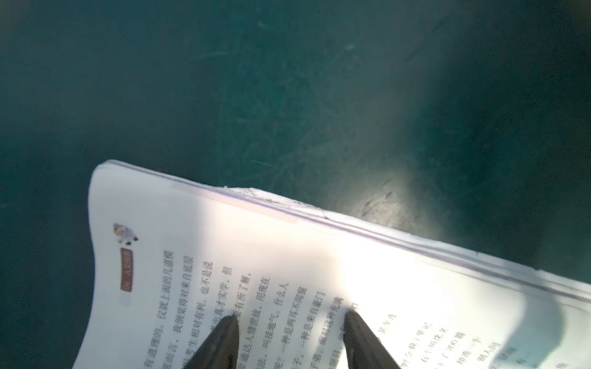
Query: How far does the spot at pixel (415, 118) lie from the point of view of this shot?
Result: approximately 7.9 cm
Query: For the log: distance between the spot at pixel (486, 236) and the spot at pixel (93, 128)?
Result: approximately 16.5 cm
Query: From the spot at pixel (415, 118), how far is the spot at pixel (104, 154)?
Result: approximately 12.3 cm
Query: Camera-to-spot at pixel (375, 39) range?
Result: approximately 7.5 cm
Query: The spot at pixel (486, 236) is how far from the camera?
Result: approximately 8.7 cm
Query: How far is the spot at pixel (93, 128) from where the picture was taken?
Result: approximately 8.1 cm
Query: Please report the distance between the lens and the spot at pixel (393, 234).
Result: approximately 8.7 cm
